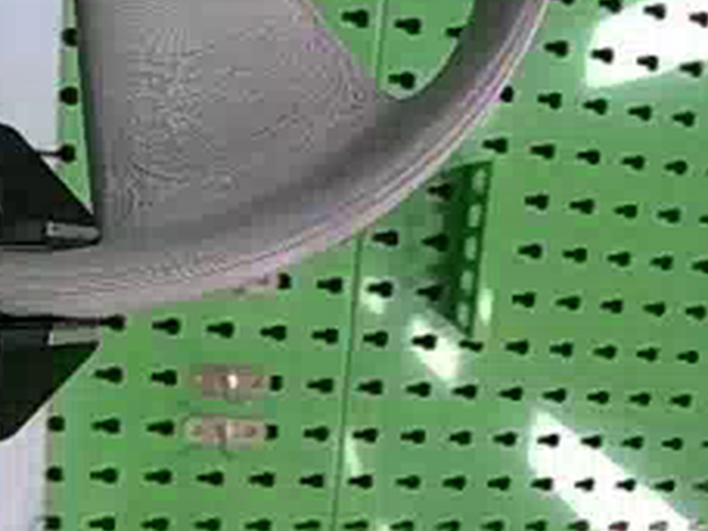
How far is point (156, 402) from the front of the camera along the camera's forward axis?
63.4 centimetres

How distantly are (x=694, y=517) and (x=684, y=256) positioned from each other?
301 millimetres

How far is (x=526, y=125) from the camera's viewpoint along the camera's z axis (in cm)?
65.5

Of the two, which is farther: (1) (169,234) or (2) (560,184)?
(2) (560,184)

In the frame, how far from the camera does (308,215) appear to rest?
0.141 metres

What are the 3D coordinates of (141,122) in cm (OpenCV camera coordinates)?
(-4.4, -3.0, 14.1)

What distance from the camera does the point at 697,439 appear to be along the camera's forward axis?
0.727 meters

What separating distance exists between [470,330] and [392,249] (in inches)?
4.36

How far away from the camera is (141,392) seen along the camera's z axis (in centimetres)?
63.1

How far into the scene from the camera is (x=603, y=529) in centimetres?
72.4

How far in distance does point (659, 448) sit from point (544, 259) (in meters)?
0.257

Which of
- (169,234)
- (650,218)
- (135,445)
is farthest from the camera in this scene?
(650,218)

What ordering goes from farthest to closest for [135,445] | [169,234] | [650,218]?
[650,218]
[135,445]
[169,234]

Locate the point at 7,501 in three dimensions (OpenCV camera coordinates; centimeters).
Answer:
(-27.4, 18.7, 52.7)

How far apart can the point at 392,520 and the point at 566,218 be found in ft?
1.166

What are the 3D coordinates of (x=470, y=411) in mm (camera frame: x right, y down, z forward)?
(120, 150, 682)

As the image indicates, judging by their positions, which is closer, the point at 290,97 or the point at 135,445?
the point at 290,97

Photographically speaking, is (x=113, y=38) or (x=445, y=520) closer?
(x=113, y=38)

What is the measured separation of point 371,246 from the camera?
2.121ft

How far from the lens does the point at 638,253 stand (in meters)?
0.689

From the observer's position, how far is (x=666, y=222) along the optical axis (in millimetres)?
689

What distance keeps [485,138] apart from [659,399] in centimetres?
34.2

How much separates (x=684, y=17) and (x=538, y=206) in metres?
0.237
